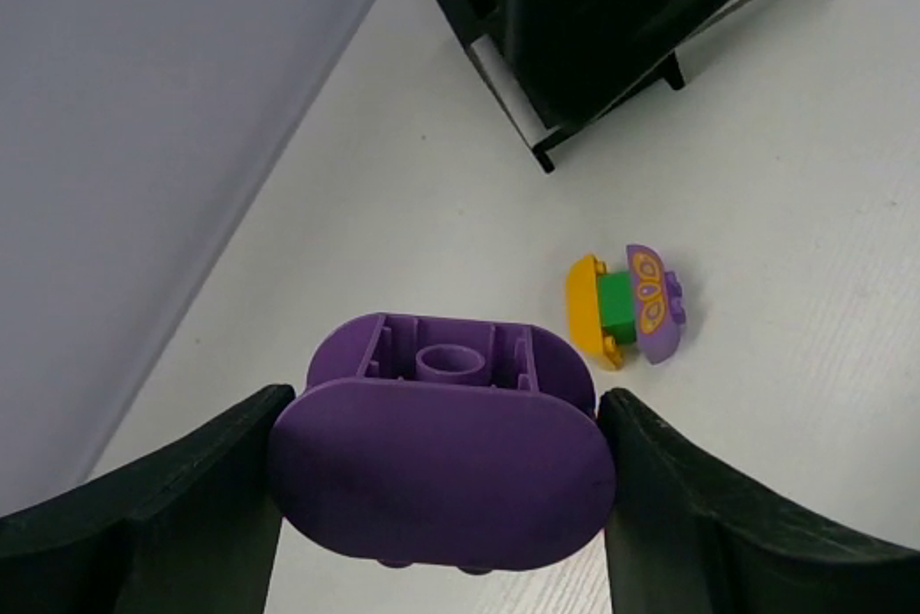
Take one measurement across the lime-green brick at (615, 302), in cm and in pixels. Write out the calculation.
True size ≈ 4.0 cm
Edge pixels: (612, 273), (620, 343)
Size in the image = √((620 - 612)² + (343 - 273)²) = 70 px
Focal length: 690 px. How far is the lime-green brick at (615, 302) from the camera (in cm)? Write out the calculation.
Distance = focal length × true size / size in the image = 690 × 4.0 / 70 = 39.4 cm
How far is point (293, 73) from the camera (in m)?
0.646
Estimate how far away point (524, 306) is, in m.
0.449
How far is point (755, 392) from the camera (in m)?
0.364
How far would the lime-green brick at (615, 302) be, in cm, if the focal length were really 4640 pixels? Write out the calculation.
Distance = focal length × true size / size in the image = 4640 × 4.0 / 70 = 265.1 cm
